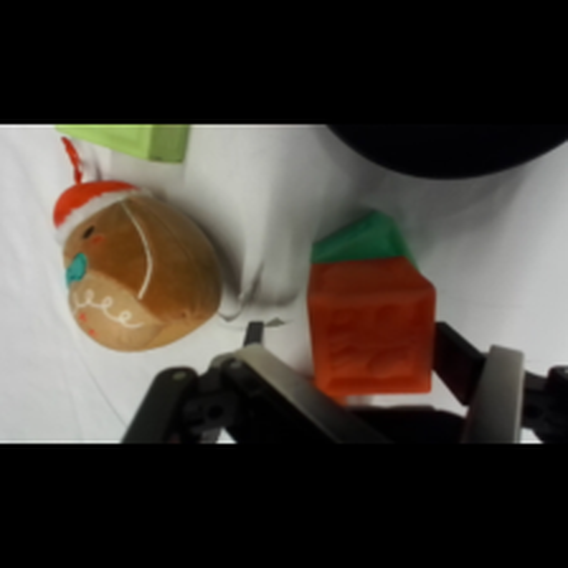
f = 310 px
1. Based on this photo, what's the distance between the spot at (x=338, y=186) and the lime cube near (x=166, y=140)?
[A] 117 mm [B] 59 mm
[A]
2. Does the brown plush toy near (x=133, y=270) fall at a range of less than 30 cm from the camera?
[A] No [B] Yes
[B]
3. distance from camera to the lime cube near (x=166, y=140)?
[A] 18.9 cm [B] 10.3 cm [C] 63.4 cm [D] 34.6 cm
[A]
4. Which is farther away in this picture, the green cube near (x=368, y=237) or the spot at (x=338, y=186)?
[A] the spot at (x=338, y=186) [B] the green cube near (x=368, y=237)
[A]
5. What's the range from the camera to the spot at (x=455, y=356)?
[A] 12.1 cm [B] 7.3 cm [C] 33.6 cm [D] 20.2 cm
[A]
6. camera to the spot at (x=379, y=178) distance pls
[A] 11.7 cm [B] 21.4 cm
[B]
